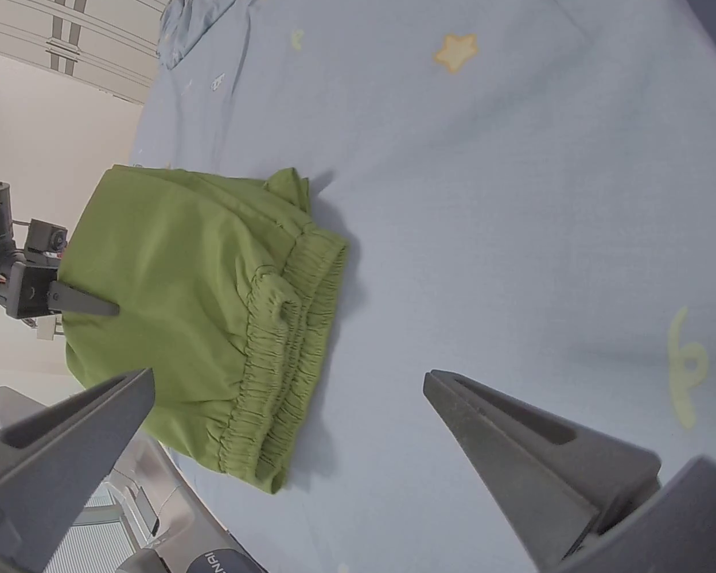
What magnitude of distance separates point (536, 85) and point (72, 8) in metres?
2.01

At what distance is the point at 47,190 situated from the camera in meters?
1.74

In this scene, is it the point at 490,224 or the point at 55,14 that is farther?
the point at 55,14

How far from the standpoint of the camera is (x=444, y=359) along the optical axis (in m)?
0.17

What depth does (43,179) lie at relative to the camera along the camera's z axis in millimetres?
1669

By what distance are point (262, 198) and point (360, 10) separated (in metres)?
0.22

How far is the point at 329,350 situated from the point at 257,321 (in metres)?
0.06

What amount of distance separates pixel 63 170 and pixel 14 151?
0.56 metres

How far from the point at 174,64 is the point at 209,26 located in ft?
0.81

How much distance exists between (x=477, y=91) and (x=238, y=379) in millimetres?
259

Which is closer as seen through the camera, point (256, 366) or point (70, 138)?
point (256, 366)

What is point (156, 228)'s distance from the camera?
0.20 m

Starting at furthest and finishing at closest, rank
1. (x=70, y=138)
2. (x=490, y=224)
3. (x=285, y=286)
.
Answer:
1. (x=70, y=138)
2. (x=285, y=286)
3. (x=490, y=224)

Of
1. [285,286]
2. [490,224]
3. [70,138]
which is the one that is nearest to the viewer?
[490,224]

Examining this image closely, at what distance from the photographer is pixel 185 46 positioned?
573 millimetres

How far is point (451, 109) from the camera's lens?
0.17 metres

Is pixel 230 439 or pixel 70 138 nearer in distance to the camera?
pixel 230 439

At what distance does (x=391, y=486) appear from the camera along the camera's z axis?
0.17 m

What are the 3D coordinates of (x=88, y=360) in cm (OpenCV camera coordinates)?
(-24.4, 8.3, 20.4)

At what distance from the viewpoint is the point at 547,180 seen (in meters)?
0.14

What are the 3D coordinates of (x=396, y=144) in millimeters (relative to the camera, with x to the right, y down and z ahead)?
(30, -97, 196)

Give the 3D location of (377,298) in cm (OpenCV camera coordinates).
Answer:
(1.3, 0.8, 19.6)

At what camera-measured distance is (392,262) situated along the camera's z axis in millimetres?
192
